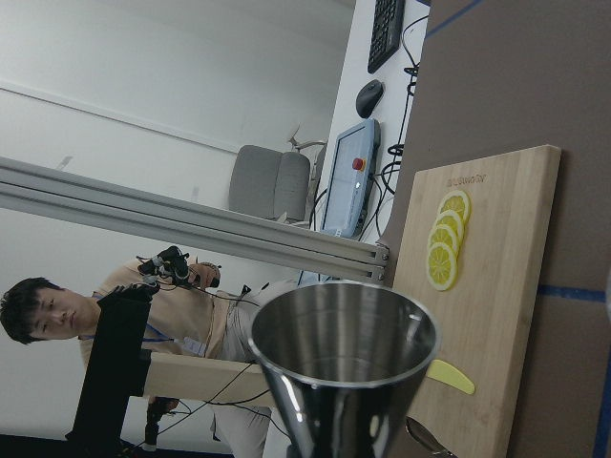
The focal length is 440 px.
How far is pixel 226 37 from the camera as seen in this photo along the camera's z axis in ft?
8.552

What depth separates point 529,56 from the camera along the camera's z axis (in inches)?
19.97

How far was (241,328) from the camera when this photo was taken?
163.1 centimetres

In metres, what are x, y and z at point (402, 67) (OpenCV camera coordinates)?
(0.228, -0.390, 1.053)

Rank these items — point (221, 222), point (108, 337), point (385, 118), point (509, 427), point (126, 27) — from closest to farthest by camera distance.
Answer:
point (509, 427)
point (221, 222)
point (385, 118)
point (108, 337)
point (126, 27)

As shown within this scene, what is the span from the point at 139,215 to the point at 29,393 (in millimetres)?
2195

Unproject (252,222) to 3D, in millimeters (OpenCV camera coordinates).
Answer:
(-76, -12, 633)

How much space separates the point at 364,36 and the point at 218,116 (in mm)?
1427

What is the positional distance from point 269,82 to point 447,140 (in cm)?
223.8

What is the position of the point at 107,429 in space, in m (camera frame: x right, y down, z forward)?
(-0.515, 0.515, 1.148)

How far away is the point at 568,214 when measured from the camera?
1.358 ft

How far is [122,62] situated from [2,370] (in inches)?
67.33

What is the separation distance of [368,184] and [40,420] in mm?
2196

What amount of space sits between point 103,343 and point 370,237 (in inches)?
29.02

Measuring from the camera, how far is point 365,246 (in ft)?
2.244

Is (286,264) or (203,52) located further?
(203,52)

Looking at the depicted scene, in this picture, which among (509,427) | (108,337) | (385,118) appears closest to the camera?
(509,427)

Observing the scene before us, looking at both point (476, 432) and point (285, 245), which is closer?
point (476, 432)

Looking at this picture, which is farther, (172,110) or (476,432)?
(172,110)

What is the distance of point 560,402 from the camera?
0.381m

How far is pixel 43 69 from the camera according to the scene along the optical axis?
7.515ft

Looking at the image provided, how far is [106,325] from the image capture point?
1148mm

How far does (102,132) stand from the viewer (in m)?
2.375
